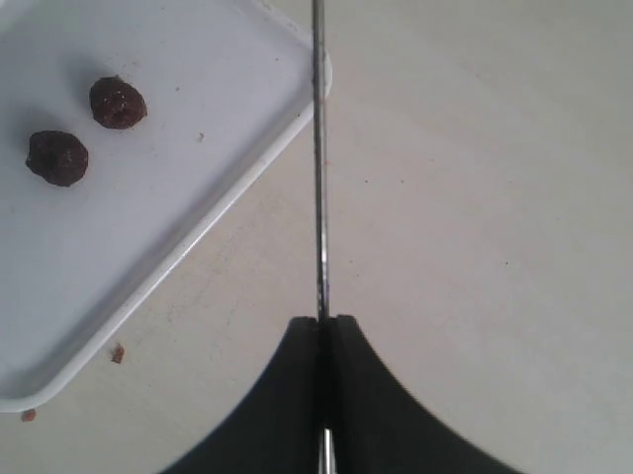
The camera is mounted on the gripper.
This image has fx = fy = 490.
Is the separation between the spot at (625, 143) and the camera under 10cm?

no

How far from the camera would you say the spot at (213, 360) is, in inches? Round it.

It's about 10in away.

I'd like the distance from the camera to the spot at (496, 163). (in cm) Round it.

28cm.

